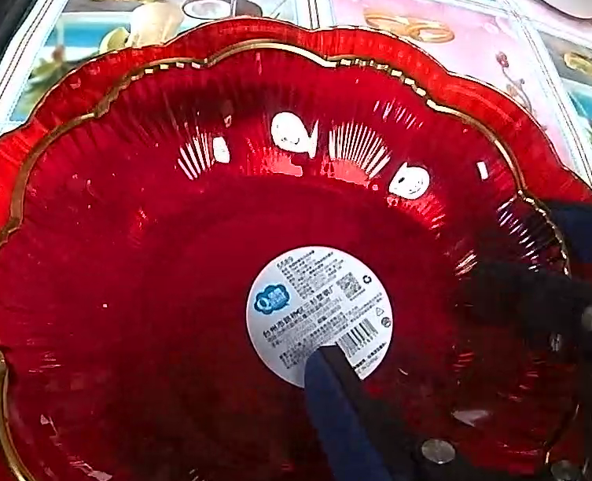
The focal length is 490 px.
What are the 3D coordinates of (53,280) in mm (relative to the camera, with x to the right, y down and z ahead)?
(-64, 11, 116)

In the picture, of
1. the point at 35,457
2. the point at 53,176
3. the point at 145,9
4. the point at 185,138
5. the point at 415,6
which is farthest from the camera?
the point at 415,6

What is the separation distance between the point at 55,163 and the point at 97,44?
0.117 meters

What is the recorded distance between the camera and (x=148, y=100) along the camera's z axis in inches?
5.44

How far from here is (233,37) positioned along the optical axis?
14.8 centimetres

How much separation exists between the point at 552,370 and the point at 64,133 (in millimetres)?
158

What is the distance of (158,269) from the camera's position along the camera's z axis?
0.140 metres

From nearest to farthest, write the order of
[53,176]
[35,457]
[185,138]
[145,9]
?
[35,457] < [53,176] < [185,138] < [145,9]

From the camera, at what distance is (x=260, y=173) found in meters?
0.160

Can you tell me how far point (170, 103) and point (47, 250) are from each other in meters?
0.059

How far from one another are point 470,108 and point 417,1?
150mm

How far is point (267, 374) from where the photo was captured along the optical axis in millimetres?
133

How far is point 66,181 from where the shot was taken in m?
0.123

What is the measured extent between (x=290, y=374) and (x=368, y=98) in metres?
0.090

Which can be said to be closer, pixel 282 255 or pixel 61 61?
pixel 282 255

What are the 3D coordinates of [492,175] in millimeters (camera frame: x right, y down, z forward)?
(67, -20, 152)

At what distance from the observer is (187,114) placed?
146mm

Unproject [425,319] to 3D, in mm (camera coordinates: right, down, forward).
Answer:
(42, 24, 148)

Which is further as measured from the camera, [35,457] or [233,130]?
[233,130]

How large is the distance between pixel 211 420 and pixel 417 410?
60 millimetres

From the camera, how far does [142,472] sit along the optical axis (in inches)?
4.37

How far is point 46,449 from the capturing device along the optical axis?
0.303 feet
